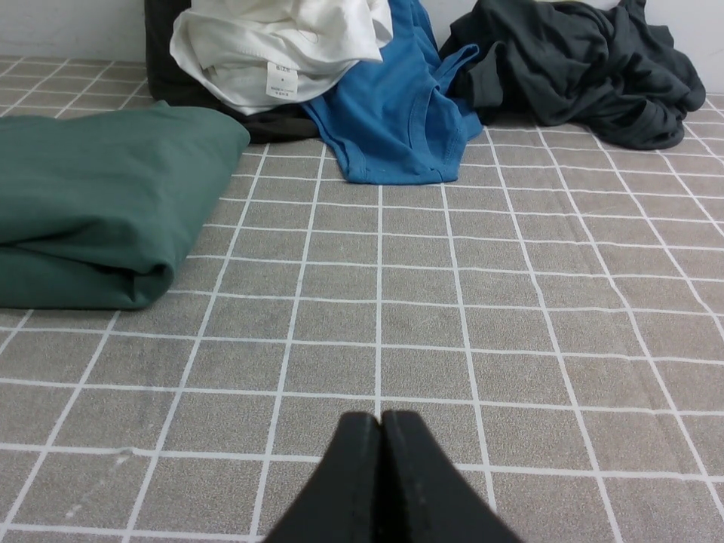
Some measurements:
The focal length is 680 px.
Input: Does the surface at (634, 492) lie beyond 20 centimetres of the camera?
Output: Yes
Input: farther from camera: the surface at (72, 147) than the surface at (569, 374)?
Output: Yes
Input: what's the real distance the surface at (573, 371) to the surface at (634, 492)
Output: 7.4 centimetres
Input: What's the z-distance of the surface at (573, 371) from the camera?
Output: 35.1 centimetres
Input: Which is more close to camera, the surface at (560, 286) or the surface at (144, 75)?
Output: The surface at (560, 286)
Input: What's the 3D distance the surface at (712, 439) to the surface at (560, 286)?
Output: 12.5 centimetres
Input: Could you check if the surface at (712, 439) is closer to the camera than 70 centimetres?
Output: Yes
